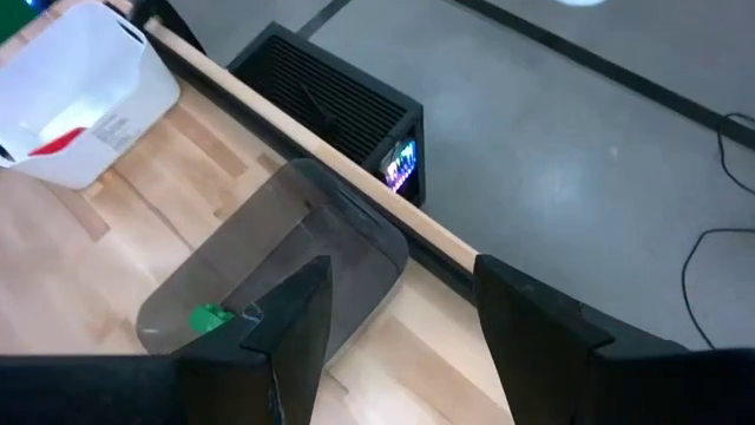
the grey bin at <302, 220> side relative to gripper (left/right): left
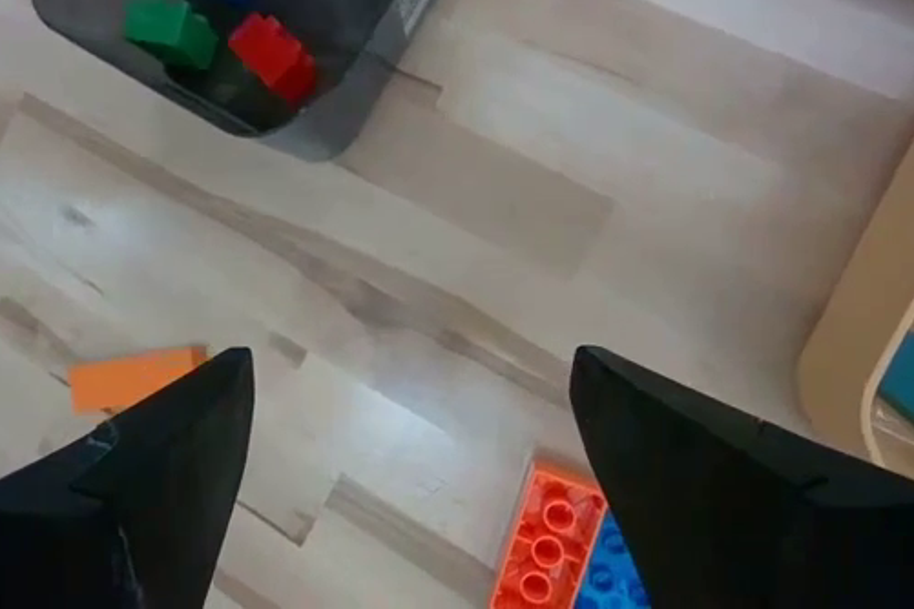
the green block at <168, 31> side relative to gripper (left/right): left
